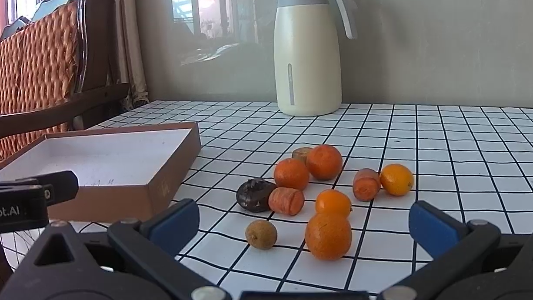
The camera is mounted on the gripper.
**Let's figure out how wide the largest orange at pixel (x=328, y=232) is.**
0.037 meters

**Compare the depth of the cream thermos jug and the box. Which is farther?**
the cream thermos jug

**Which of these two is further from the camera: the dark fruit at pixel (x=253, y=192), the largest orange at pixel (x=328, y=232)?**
the dark fruit

